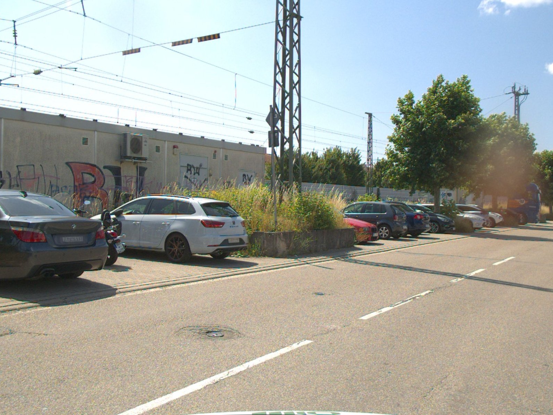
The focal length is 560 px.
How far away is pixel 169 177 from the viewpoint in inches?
788

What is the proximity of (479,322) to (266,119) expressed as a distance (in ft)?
28.5

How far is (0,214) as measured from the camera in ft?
26.2

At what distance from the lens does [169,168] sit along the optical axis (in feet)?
65.6

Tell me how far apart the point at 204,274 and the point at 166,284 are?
138cm

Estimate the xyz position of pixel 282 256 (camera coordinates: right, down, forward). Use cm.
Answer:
(15, 120, 1435)

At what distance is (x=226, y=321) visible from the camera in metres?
7.07

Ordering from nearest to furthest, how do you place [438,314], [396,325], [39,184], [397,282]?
1. [396,325]
2. [438,314]
3. [397,282]
4. [39,184]

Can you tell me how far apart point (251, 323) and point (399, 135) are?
88.5 feet

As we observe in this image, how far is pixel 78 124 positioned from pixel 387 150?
2049 cm

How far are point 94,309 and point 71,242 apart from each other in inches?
51.8

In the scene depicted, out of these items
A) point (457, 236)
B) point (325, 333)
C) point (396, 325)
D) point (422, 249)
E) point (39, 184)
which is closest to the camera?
point (325, 333)

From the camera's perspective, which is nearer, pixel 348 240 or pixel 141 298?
pixel 141 298

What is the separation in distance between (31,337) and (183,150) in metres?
15.0

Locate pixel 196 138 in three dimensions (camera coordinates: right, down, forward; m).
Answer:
(-3.04, -2.48, 21.05)

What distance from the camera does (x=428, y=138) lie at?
3187 centimetres

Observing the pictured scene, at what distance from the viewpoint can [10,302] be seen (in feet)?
24.3

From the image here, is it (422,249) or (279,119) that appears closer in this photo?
(279,119)

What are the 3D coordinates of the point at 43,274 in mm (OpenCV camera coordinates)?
(-3322, 902, 7901)

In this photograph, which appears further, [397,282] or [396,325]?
[397,282]

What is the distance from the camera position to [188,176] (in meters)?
20.8

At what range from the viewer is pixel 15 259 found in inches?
307

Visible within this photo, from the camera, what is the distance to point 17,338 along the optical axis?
5.95m
